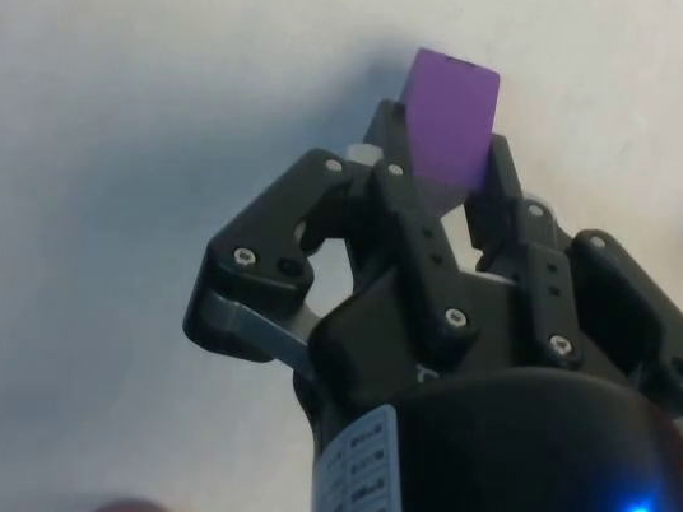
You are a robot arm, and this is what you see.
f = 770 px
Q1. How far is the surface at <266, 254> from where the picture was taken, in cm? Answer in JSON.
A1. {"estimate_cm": 15.6}

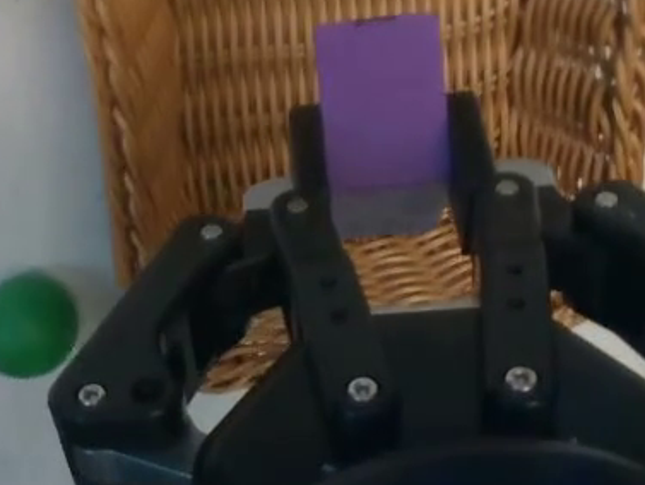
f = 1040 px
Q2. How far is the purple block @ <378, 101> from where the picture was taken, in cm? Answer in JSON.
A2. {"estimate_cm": 21.1}

